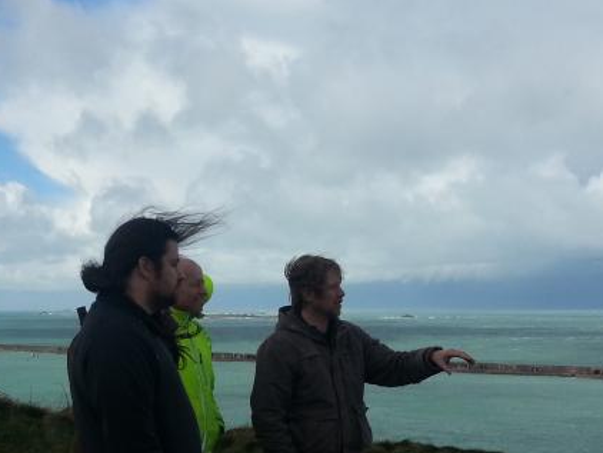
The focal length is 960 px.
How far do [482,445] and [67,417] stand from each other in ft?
71.0

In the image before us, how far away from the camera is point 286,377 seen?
4.63 meters

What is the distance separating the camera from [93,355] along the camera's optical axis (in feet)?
9.90

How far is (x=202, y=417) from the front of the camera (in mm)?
4398

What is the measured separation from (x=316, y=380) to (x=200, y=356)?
0.60m

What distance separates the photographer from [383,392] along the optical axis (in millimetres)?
60686

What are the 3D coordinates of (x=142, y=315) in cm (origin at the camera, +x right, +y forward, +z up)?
(-54, 322, -30)

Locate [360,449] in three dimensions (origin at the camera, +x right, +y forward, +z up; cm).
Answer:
(29, 466, -110)

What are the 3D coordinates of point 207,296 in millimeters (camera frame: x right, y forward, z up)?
(-452, 4591, -342)

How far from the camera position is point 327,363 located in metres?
4.71

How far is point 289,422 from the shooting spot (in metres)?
4.60

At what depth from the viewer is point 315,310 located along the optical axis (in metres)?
4.75

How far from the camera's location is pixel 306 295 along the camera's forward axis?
4.76 meters

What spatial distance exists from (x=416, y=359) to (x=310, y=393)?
68cm

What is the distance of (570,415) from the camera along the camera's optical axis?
153ft
